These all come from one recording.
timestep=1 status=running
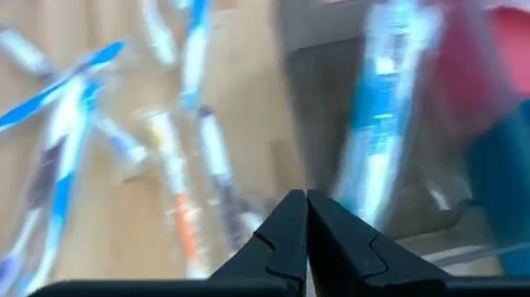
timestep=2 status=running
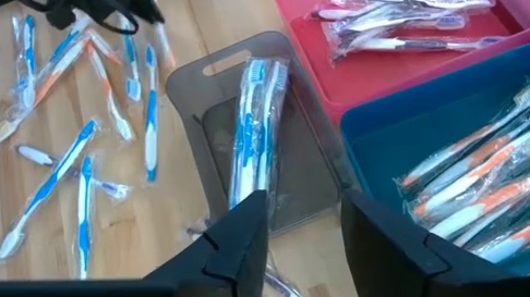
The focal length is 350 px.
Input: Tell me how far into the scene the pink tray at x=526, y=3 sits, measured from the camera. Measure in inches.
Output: Roughly 14.5 inches from the viewpoint.
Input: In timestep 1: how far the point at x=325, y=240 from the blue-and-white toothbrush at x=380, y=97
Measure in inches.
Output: approx 7.1 inches
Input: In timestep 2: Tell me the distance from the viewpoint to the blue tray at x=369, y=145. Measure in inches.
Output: Around 15.2 inches.
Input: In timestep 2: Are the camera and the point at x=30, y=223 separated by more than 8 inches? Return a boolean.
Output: true
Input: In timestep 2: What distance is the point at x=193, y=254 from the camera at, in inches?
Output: The camera is 2.7 inches from the point at x=193, y=254.
